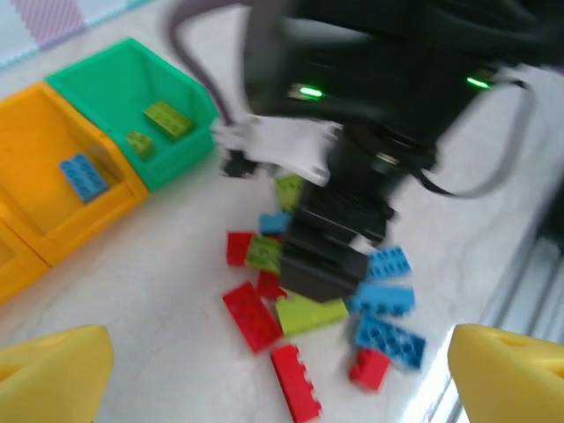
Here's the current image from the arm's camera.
The along-axis distance from the fingertips to the blue brick at (x=85, y=178) works out to 30.7 cm.
The side offset from the fingertips to the blue brick at (x=85, y=178) works out to 22.2 cm left.
The axial distance from the jaws to the red lego at (x=304, y=407) is 11.7 cm.
Laterally, the red lego at (x=304, y=407) lies away from the gripper tips by 2.2 cm right.
In tool coordinates, the vertical delta from the gripper's pointing axis to the red lego at (x=304, y=407) is 19.8 cm down.
